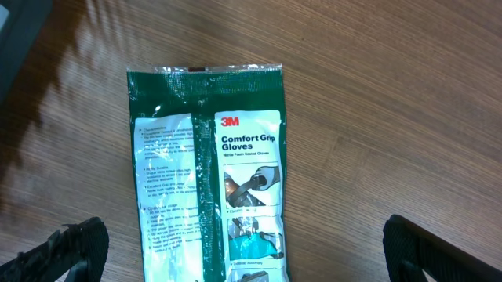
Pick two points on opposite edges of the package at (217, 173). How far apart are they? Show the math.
Actual span ≈ 13.5 cm
Endpoints: (134, 176), (285, 172)
Span in pixels = √((285 - 134)² + (176 - 172)²) = 151 px
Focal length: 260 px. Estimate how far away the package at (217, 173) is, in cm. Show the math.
Depth = focal length · actual span / span in pixels = 260 · 13.5 / 151 = 23.2 cm
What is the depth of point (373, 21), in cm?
27.3
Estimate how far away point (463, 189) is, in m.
0.278
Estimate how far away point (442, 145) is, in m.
0.277
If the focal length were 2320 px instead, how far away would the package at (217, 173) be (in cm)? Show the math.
Depth = focal length · actual span / span in pixels = 2320 · 13.5 / 151 = 207.4 cm
